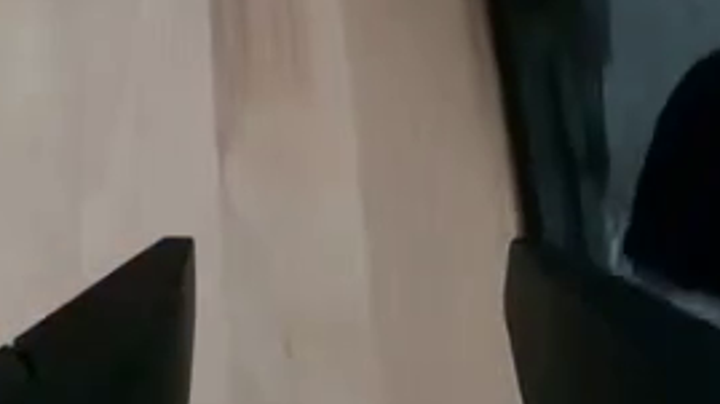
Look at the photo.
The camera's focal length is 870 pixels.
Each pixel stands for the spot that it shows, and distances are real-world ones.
| the spot at (191, 116) to the spot at (309, 263) straight line | 7.2 cm |
| the spot at (579, 60) range from camera | 34.6 cm |
| the spot at (309, 263) distance from viewpoint | 32.3 cm |
| the spot at (191, 116) depth | 32.8 cm |
| est. distance the spot at (496, 62) to the spot at (550, 370) | 27.2 cm |
| the spot at (579, 60) / the spot at (341, 145) distance | 9.8 cm |
